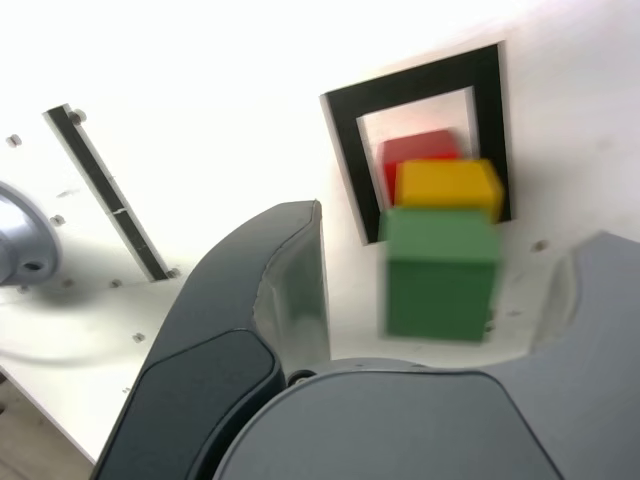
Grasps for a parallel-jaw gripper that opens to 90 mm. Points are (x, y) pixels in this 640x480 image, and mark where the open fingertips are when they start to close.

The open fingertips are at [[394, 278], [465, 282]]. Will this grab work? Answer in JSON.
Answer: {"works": false, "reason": "too_narrow"}

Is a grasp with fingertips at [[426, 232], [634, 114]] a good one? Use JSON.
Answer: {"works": false, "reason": "finger_hits_object"}

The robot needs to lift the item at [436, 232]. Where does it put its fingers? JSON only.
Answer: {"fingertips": [[357, 254], [522, 236]]}

